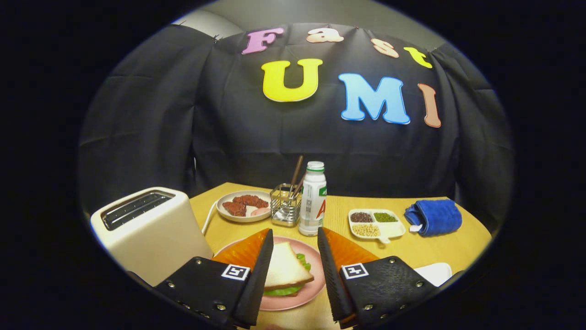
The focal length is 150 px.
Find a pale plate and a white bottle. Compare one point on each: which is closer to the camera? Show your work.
Pale plate: at (263, 195), depth ≈ 55.6 cm
White bottle: at (314, 193), depth ≈ 31.7 cm
Compare the depths: 31.7 < 55.6
Closer: white bottle
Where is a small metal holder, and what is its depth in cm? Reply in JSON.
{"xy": [284, 203], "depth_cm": 39.1}
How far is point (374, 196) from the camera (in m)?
0.675
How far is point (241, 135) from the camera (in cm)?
69.2
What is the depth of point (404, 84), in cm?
49.5
